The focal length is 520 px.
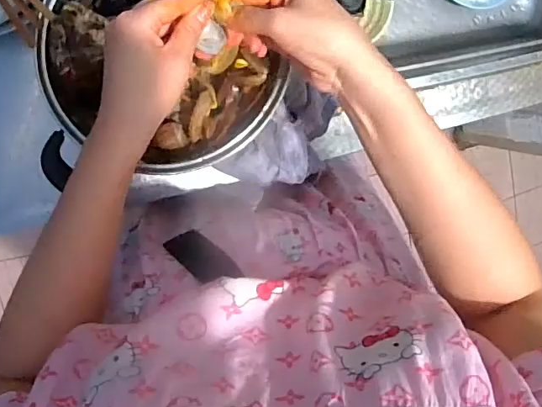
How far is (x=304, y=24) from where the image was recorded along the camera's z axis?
321mm

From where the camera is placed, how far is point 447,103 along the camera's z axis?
2.033 feet

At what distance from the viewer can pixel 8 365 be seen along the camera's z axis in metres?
0.34

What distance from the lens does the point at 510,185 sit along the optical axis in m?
1.60

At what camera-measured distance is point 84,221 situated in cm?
33.9

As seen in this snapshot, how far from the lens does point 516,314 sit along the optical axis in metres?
0.34

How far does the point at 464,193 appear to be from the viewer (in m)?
0.34

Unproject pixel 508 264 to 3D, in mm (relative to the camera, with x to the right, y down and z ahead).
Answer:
(174, 49, 347)

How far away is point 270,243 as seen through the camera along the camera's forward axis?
43.4cm

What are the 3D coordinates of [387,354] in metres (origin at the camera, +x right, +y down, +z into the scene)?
(0.068, 0.089, 0.286)

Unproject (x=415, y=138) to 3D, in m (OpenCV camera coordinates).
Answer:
(0.098, -0.043, 0.338)

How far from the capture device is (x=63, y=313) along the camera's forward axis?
1.145ft
